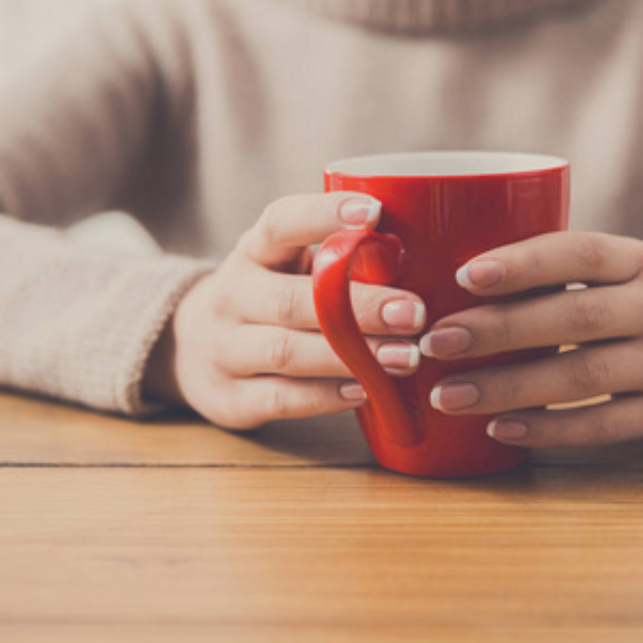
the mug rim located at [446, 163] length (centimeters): 10
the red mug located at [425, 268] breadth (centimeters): 9
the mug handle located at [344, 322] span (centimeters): 7
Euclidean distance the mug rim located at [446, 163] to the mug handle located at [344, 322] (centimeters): 12
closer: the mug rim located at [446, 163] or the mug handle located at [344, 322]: mug handle
